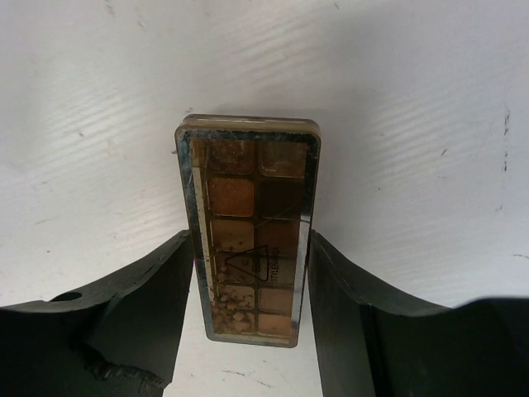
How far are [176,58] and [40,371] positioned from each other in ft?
0.405

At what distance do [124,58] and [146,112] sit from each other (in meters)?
0.024

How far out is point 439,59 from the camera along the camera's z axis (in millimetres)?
120

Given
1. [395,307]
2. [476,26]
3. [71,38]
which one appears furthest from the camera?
[71,38]

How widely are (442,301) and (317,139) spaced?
117 millimetres

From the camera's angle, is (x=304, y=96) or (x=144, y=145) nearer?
(x=304, y=96)

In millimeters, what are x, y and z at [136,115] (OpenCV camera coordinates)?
(-60, -42, 152)

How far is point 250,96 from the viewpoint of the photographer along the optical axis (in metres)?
0.138

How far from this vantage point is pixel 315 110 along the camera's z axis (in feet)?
0.447

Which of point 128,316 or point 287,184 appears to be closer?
point 128,316

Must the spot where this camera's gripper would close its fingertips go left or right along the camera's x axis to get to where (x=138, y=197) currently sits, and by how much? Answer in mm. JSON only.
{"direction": "left", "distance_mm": 62}

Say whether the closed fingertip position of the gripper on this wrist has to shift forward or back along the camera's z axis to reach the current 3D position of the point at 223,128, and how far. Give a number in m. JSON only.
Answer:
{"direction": "back", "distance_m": 0.029}

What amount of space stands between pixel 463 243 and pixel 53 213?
22.3 cm

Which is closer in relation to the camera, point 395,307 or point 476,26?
point 395,307

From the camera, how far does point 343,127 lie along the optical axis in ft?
0.450

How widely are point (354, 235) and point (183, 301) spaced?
8.6 cm

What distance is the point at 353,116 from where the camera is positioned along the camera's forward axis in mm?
134

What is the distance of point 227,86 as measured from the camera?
0.454ft

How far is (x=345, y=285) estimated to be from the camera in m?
0.085

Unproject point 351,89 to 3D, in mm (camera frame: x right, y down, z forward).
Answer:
(35, -46, 130)

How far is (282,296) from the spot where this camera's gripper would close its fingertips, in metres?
0.035

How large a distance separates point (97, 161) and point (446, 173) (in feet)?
0.553

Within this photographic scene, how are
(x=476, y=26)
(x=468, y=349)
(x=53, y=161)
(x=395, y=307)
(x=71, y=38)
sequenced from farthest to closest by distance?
(x=53, y=161), (x=71, y=38), (x=476, y=26), (x=395, y=307), (x=468, y=349)

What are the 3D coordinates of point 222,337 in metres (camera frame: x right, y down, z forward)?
(-0.024, 0.076, 0.182)

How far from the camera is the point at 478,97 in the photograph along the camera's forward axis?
0.123 m

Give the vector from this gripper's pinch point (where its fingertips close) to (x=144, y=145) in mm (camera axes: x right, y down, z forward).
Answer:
(-52, -45, 9)

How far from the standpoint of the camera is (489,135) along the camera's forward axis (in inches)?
5.04
